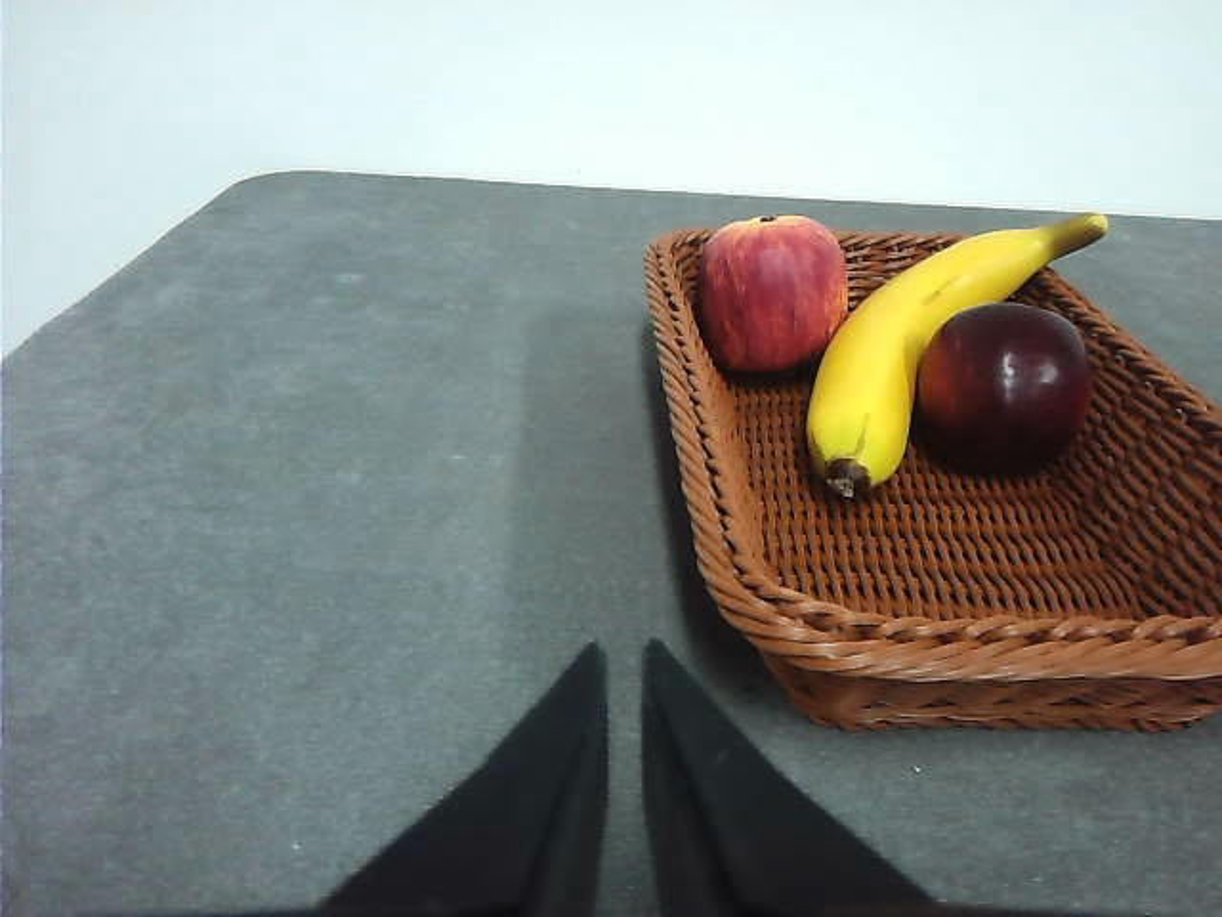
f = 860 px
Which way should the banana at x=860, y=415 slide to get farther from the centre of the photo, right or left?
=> right
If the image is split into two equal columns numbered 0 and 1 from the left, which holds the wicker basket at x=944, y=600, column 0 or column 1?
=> column 1
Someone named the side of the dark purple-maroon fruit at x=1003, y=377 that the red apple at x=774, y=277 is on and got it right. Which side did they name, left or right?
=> left
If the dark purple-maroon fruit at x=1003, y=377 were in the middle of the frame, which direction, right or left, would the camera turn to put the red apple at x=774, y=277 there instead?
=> left
